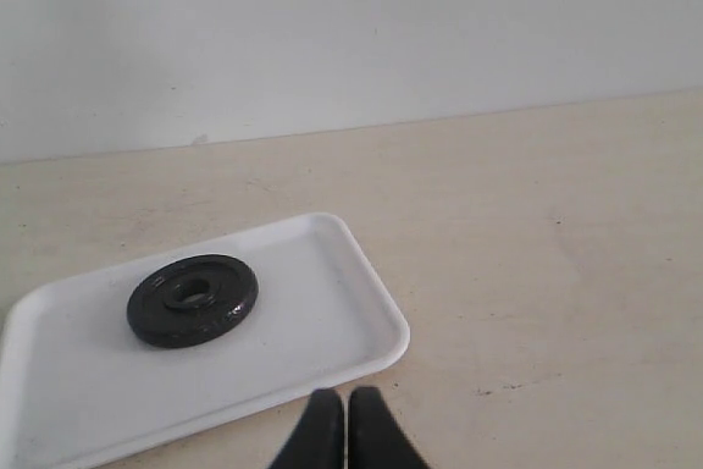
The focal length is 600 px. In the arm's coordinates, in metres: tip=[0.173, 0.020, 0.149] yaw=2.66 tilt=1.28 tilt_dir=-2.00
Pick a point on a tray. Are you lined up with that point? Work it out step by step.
Tray: pixel (84, 396)
Going straight down, the gripper lands: below the image
Offset right in the image ≈ -0.190 m
Offset up in the image ≈ 0.180 m
Image right, in the arm's axes = (cos(yaw), sin(yaw)) = (cos(2.66), sin(2.66)) = (-0.886, 0.463)
Image up, in the arm's axes = (-sin(yaw), cos(yaw)) = (-0.463, -0.886)
Move = offset right × image right + offset up × image up = -0.190 × (-0.886, 0.463) + 0.180 × (-0.463, -0.886) = (0.085, -0.247) m
Target = tip + move = (0.173, 0.020) + (0.085, -0.247) = (0.258, -0.227) m
Distance to move = √(0.085² + (-0.247)²) = 0.261 m
Lined up (within 0.02 m)? 0.261 ≥ 0.02, so no
